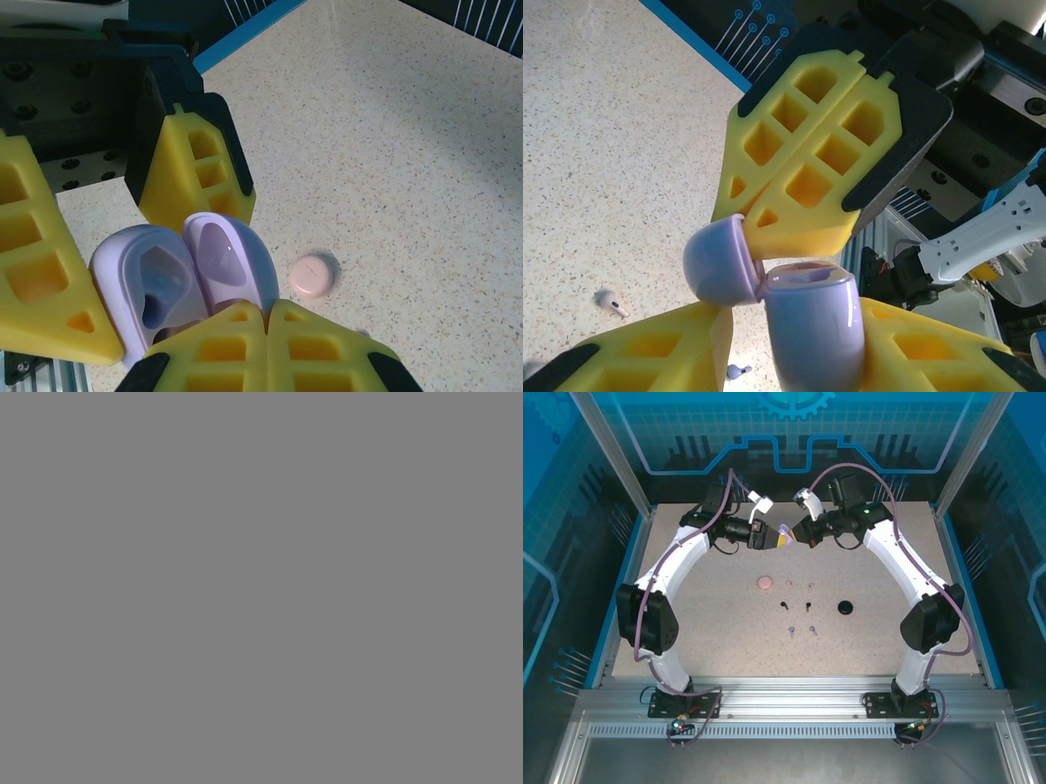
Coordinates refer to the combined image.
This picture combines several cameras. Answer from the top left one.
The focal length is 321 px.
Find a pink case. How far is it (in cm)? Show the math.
Pixel: (313, 274)
Edge pixels: (291, 267), (330, 287)
Size in the image = √((330 − 291)² + (287 − 267)²) = 44 px
Actual size ≈ 4.8 cm
Distance from the camera = focal length × actual size ÷ size in the image = 321 × 4.8 ÷ 44 = 35.0 cm
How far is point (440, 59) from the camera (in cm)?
45.7
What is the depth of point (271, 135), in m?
0.50
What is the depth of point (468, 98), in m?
0.41
